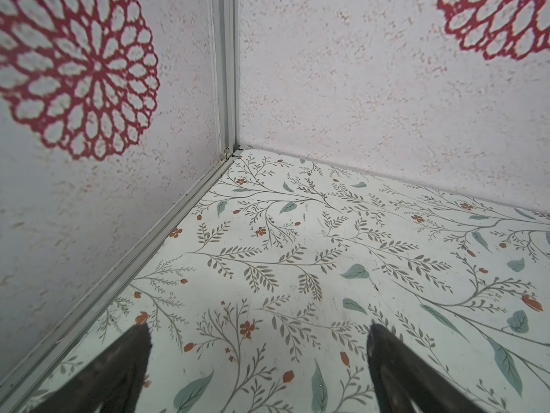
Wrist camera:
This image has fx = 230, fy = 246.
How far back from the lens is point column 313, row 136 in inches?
18 inches
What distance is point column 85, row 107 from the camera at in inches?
8 inches
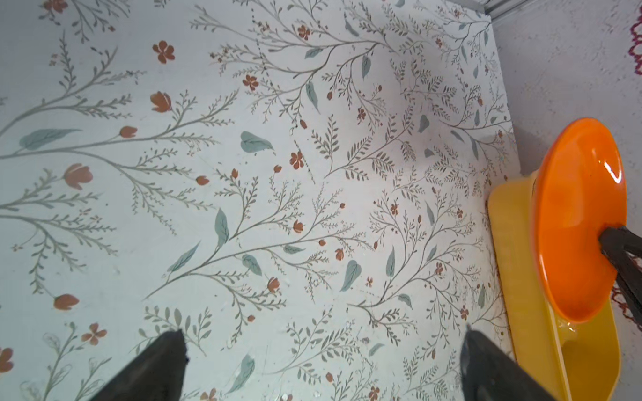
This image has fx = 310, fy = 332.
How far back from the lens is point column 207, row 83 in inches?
10 inches
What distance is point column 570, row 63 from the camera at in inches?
22 inches
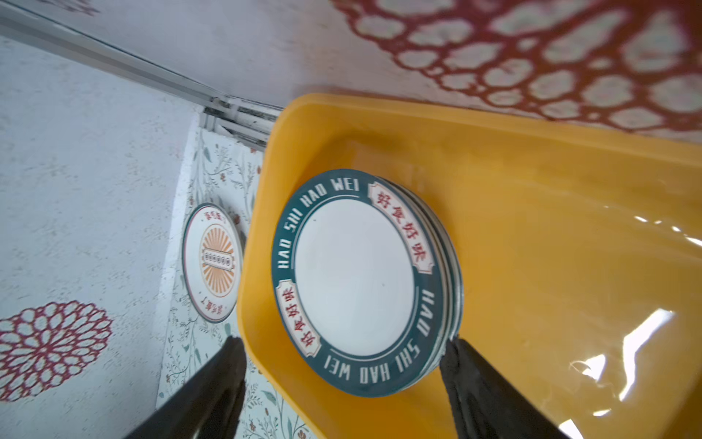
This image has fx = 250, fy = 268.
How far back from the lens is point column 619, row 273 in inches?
6 inches
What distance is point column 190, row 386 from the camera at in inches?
3 inches
